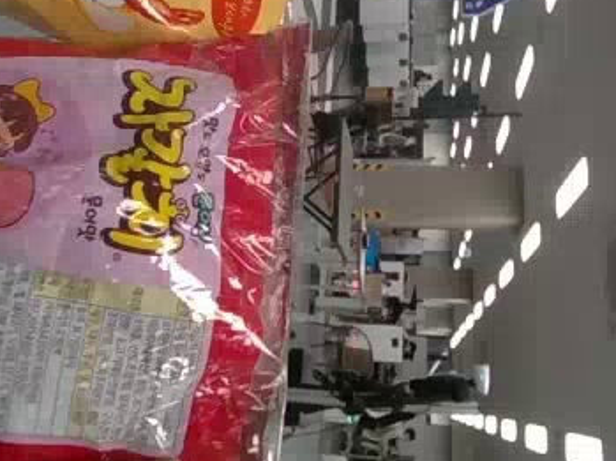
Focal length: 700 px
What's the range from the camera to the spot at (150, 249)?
~21.9 cm

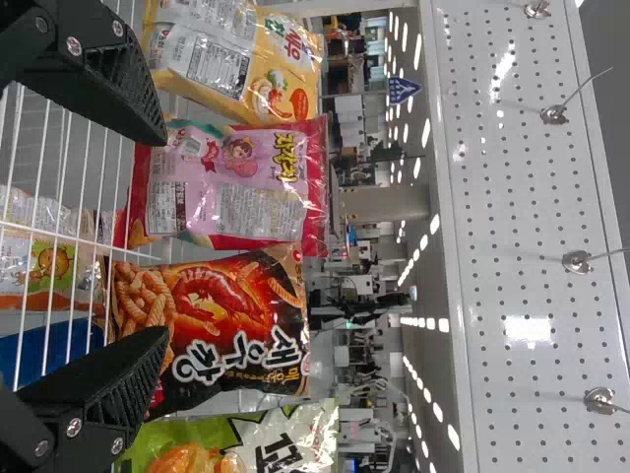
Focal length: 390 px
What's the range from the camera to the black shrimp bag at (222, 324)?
~38.8 cm

